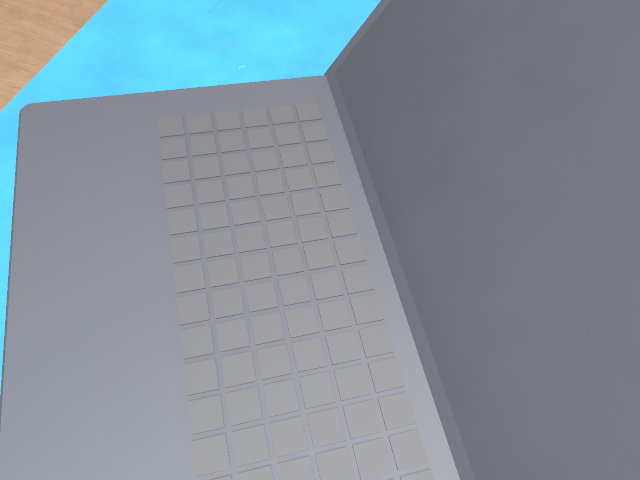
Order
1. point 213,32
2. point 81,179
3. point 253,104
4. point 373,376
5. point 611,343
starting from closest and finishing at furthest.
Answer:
point 611,343 < point 373,376 < point 81,179 < point 253,104 < point 213,32

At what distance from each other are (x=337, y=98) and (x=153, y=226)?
0.16m

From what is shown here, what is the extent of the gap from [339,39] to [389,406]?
0.30m

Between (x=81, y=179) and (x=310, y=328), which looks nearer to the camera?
(x=310, y=328)

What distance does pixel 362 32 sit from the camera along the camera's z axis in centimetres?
34.1

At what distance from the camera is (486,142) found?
250mm

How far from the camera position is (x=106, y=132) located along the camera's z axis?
327 mm

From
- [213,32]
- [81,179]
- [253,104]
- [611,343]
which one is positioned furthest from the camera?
[213,32]

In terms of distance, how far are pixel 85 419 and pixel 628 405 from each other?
0.24 metres

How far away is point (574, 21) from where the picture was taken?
8.64 inches

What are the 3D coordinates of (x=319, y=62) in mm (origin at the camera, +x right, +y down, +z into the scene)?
(0, -142, 395)

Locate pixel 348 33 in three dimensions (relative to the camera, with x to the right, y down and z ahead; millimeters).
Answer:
(24, -174, 416)

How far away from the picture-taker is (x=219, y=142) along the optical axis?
0.33 metres

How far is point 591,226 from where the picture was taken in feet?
0.67

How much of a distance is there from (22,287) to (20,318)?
0.02 metres

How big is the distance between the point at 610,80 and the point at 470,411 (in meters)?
0.16

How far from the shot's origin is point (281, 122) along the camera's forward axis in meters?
0.34

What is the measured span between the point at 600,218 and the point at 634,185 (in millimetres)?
17

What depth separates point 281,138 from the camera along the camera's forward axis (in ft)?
1.10

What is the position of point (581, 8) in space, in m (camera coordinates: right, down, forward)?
(0.115, -0.102, 0.218)

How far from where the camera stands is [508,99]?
0.795 feet

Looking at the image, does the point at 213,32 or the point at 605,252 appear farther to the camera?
the point at 213,32
